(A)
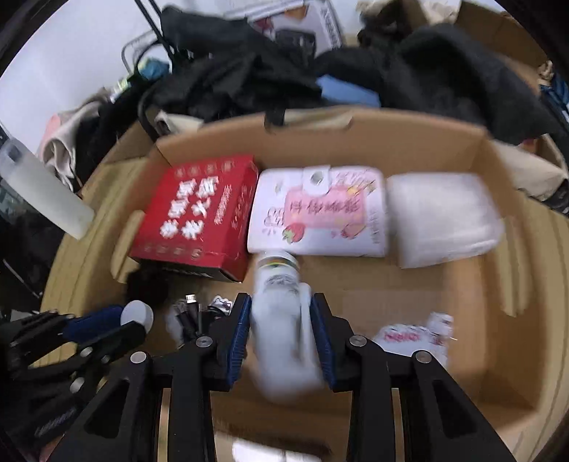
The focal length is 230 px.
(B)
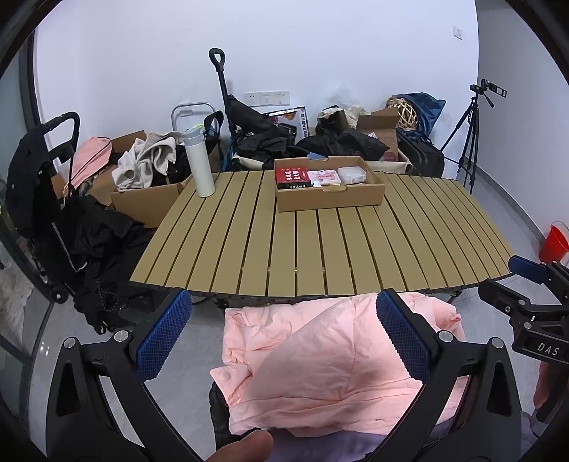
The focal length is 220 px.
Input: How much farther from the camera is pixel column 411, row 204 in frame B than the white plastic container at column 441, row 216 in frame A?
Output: 48.0 cm
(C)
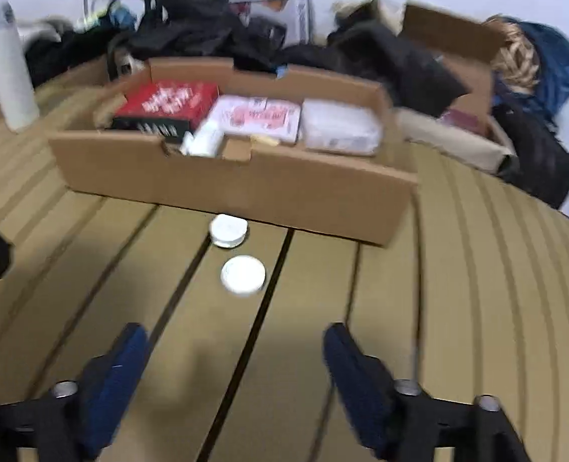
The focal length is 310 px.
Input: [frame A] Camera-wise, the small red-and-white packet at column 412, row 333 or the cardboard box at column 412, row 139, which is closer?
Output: the small red-and-white packet
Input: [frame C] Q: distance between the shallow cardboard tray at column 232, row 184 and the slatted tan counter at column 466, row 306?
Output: 21.5 cm
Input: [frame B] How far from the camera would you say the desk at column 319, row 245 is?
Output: 49.7 cm
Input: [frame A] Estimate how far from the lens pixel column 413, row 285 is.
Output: 13.6 cm
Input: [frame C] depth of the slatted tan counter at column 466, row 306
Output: 22.0 cm
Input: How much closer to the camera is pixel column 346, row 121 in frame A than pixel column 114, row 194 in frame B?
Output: 59.2 cm
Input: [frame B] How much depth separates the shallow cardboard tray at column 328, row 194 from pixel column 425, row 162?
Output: 15.5 cm
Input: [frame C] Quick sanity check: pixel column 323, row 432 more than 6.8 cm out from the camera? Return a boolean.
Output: true
